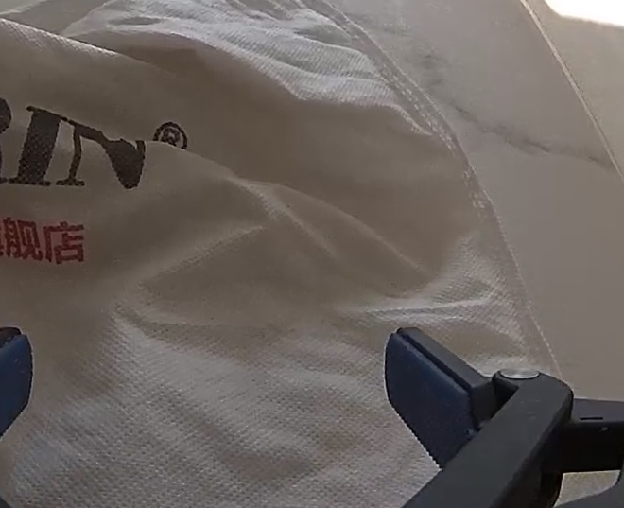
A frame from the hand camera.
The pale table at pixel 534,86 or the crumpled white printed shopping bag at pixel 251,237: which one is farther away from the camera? the pale table
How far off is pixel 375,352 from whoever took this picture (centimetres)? 20.2 cm
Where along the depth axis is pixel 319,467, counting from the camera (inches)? 6.9 in
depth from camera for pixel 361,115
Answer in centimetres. 25.2 cm
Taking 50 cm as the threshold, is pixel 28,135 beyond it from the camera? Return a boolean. false
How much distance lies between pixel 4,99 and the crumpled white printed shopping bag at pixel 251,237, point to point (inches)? 3.4 in
